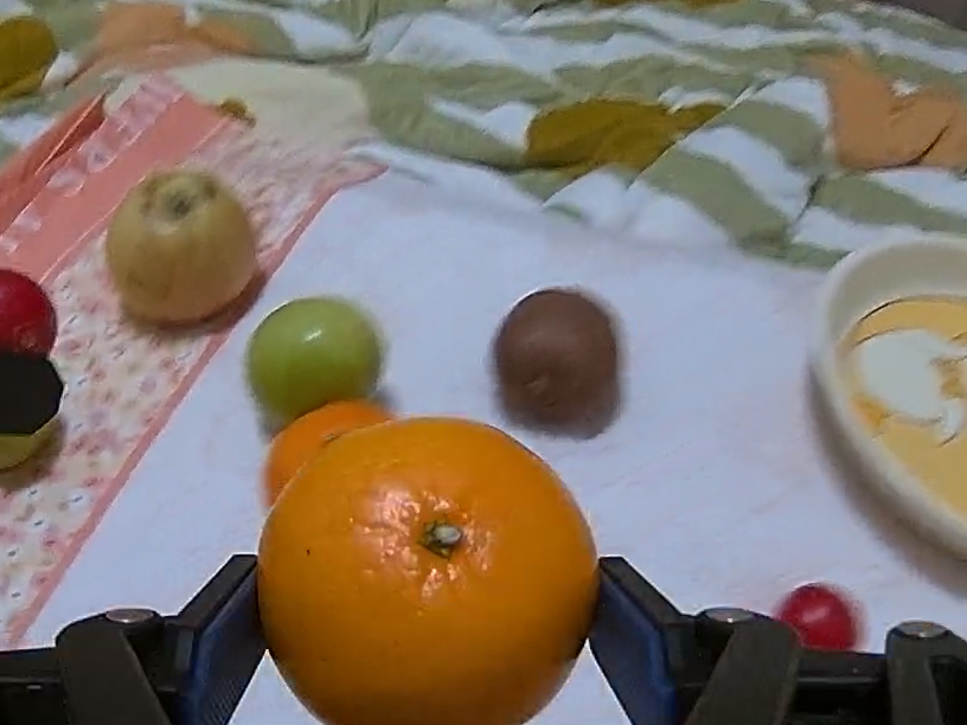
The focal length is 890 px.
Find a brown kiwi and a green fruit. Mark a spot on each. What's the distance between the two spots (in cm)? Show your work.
Brown kiwi: pixel (556, 353), depth: about 33.8 cm
Green fruit: pixel (315, 353), depth: about 32.9 cm
Gap in the image plane: about 9.1 cm
Depth gap = 33.8 - 32.9 = 0.9 cm
Total distance = sqrt(gap in the image plane^2 + depth gap^2) = sqrt(9.1^2 + 0.9^2) = 9.1 cm
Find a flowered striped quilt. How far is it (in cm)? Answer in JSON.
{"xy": [527, 38], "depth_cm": 100.4}
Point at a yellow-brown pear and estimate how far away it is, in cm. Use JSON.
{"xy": [179, 245], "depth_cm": 37.4}
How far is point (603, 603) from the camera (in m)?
0.124
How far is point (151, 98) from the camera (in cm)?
54.5
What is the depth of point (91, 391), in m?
0.377
